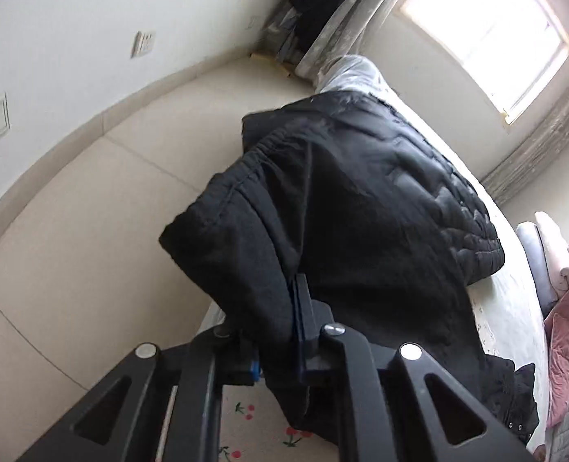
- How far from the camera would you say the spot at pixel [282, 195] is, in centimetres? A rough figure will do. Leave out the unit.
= 12
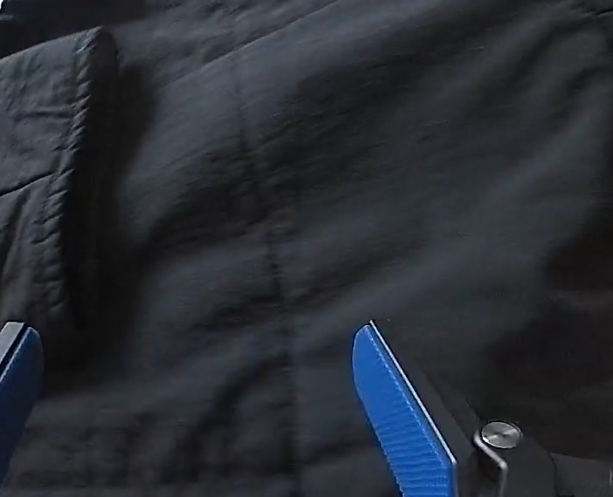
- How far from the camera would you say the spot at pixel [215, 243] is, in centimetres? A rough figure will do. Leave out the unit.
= 18
